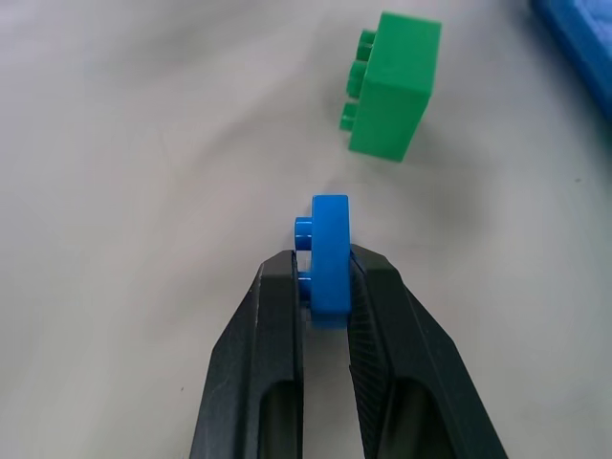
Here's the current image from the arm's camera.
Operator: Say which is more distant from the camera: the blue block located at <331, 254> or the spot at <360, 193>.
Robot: The spot at <360, 193>
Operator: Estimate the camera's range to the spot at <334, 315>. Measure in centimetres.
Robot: 8.2 cm
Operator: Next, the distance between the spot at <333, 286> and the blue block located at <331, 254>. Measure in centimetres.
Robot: 0.8 cm
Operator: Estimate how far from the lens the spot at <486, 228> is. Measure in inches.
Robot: 4.7 in
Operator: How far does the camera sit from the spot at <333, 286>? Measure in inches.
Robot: 3.3 in
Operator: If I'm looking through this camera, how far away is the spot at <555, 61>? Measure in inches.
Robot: 6.2 in
